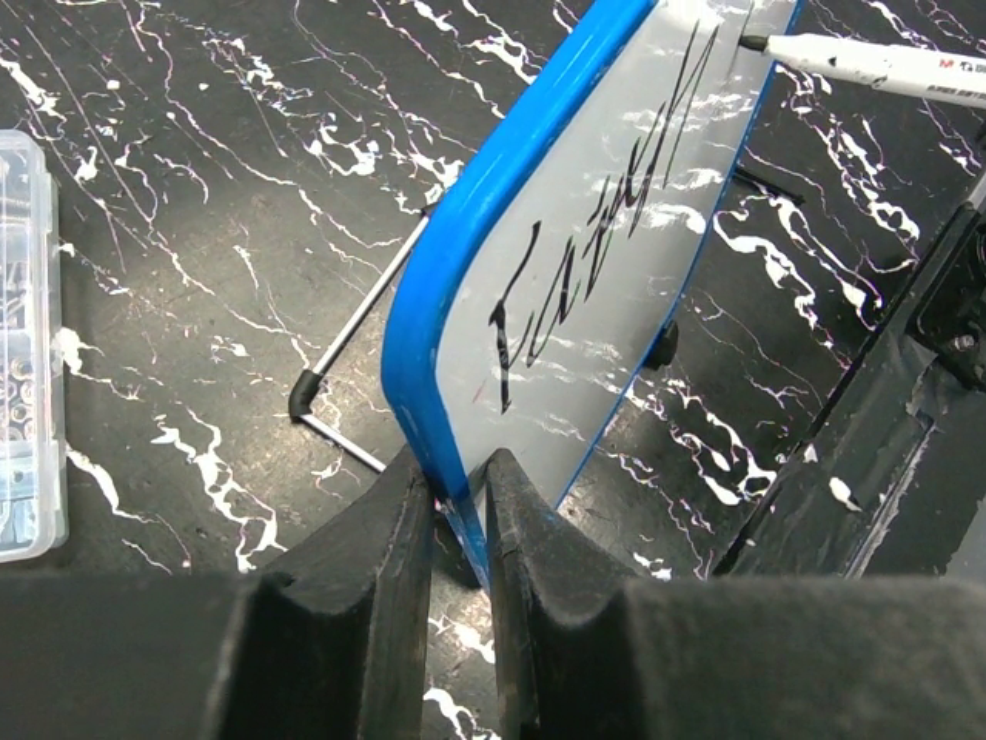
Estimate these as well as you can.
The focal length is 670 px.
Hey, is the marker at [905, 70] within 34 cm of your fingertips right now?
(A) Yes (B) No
A
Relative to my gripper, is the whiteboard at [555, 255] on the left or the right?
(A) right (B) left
A
